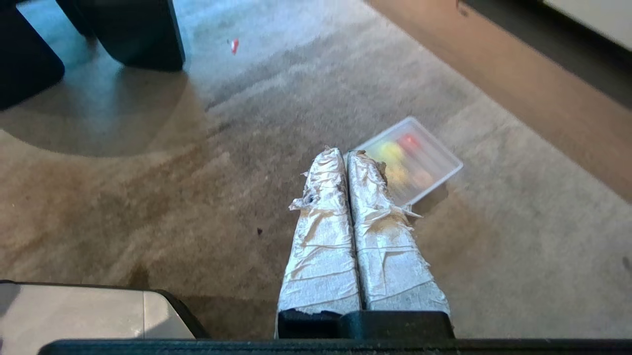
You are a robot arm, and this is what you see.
Okay, pixel (454, 156) versus pixel (160, 227): which one's closer to the camera?
A) pixel (454, 156)
B) pixel (160, 227)
Answer: B)
Which is the more faraway one, pixel (304, 95) or pixel (466, 240)?
A) pixel (466, 240)
B) pixel (304, 95)
Answer: B)
Is the camera more than 100 cm away from pixel (476, 154)?
A) No
B) Yes
Answer: A)
the depth at pixel (46, 272)?
A) 30.4 cm
B) 13.9 cm
C) 66.8 cm
Answer: C)
Can you estimate how far pixel (466, 240) is from pixel (476, 154)?
A) 12.6 cm
B) 24.7 cm
Answer: B)
does pixel (187, 151) exceed 200 cm in distance from the camera
A) No
B) Yes
Answer: A)
what's the real distance pixel (160, 227) to pixel (454, 156)
A) 74.2 cm
B) 110.6 cm
Answer: A)
